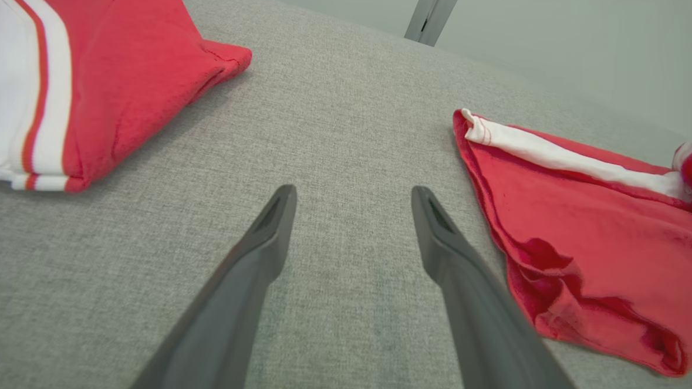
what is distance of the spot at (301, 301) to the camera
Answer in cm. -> The distance between the lens and the spot at (301, 301) is 12.3 centimeters.
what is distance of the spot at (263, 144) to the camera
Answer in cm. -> The distance between the lens and the spot at (263, 144) is 16.4 centimeters.
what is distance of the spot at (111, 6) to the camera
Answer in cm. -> The distance between the lens and the spot at (111, 6) is 13.9 centimeters.
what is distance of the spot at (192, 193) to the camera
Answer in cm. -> The distance between the lens and the spot at (192, 193) is 13.6 centimeters.
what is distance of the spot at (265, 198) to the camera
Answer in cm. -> The distance between the lens and the spot at (265, 198) is 14.5 centimeters.
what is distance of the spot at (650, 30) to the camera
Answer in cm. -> The distance between the lens and the spot at (650, 30) is 57.0 centimeters.
